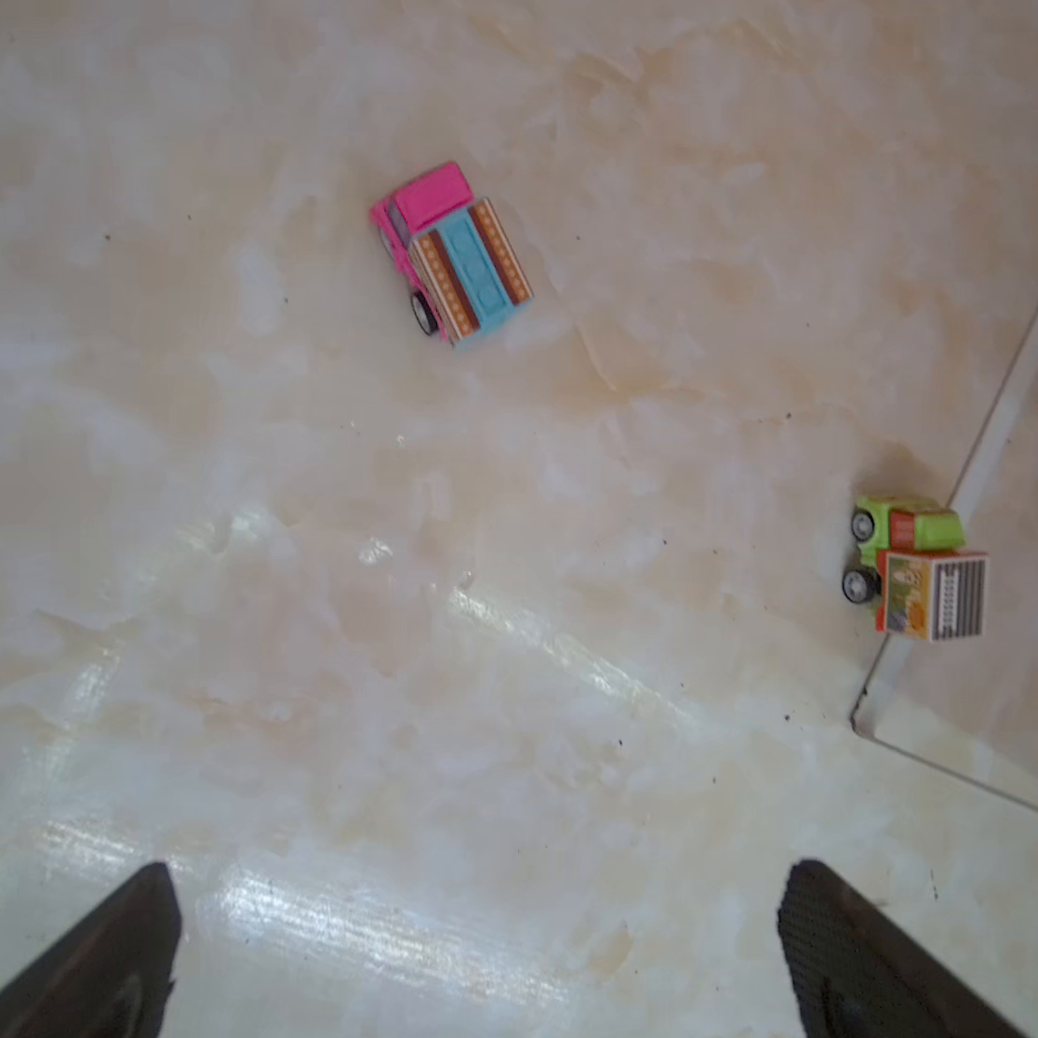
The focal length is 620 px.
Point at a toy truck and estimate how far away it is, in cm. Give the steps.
Location: (915, 565)
Edge pixels: (909, 636), (921, 499)
Apparent size = √((921 − 909)² + (636 − 499)²) = 138 px
True size ≈ 4.8 cm
Distance from the camera = focal length × true size ÷ apparent size = 620 × 4.8 ÷ 138 = 21.6 cm
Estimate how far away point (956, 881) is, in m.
0.285
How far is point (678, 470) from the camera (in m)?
0.229
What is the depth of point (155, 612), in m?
0.188
